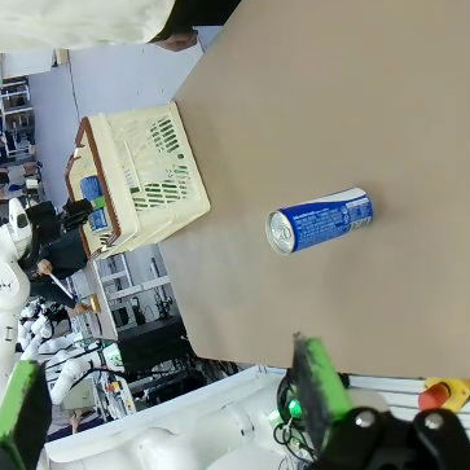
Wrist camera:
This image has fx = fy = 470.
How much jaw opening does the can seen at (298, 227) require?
about 4.8cm
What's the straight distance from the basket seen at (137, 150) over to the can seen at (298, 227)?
about 48.5cm
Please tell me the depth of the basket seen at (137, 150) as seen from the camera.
about 92.9cm
